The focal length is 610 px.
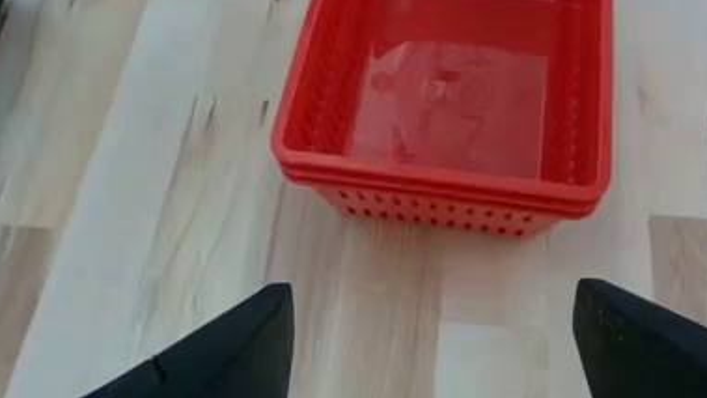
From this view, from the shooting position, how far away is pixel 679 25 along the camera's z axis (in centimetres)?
30.6

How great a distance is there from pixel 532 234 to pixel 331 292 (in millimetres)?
90

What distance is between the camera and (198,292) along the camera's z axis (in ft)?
0.879

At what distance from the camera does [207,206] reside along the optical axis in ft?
0.938

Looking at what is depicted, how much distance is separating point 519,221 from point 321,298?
9.0cm

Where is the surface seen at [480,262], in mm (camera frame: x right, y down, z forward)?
(56, 28, 262)

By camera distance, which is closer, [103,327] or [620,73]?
[103,327]

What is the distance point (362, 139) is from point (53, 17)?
7.84 inches

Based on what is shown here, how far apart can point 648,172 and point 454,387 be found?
0.133 meters

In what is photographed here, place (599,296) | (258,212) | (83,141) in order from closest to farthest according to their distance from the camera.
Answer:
(599,296) < (258,212) < (83,141)

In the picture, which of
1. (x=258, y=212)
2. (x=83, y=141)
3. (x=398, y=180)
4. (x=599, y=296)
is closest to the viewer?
(x=599, y=296)

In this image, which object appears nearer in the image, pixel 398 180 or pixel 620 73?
pixel 398 180

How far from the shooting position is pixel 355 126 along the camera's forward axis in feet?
0.944

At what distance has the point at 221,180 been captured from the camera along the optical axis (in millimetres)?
291

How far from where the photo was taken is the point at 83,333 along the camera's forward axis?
265 mm

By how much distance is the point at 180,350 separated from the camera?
78mm

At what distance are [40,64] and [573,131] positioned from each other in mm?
278

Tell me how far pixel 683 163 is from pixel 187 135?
0.238 metres

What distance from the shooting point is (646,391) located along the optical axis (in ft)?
0.266

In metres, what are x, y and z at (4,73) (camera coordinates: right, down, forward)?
(-0.188, -0.067, 0.332)

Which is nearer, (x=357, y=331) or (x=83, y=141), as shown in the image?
(x=357, y=331)

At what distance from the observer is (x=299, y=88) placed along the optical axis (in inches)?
8.80

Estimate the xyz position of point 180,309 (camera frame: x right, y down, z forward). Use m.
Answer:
(-0.075, 0.048, 0.265)
